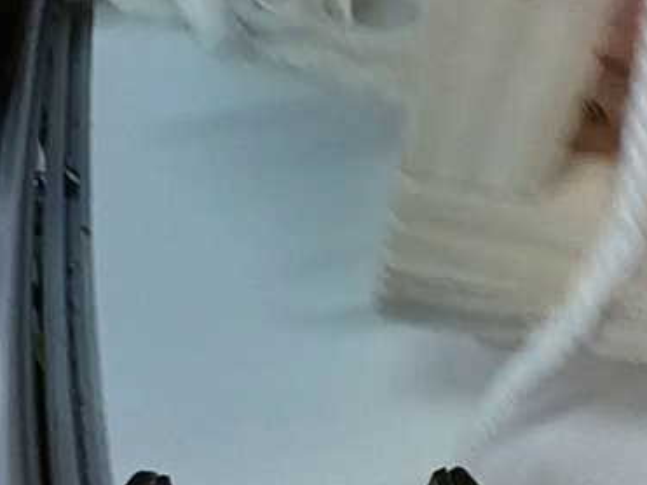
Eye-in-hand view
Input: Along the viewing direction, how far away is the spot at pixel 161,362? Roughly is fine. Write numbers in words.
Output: Twenty-one centimetres.
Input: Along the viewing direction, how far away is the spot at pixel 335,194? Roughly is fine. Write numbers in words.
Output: Twenty-seven centimetres.
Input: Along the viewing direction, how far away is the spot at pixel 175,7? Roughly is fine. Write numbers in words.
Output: Thirty-seven centimetres.
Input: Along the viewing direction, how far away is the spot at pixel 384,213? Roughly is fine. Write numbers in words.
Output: Twenty-six centimetres.
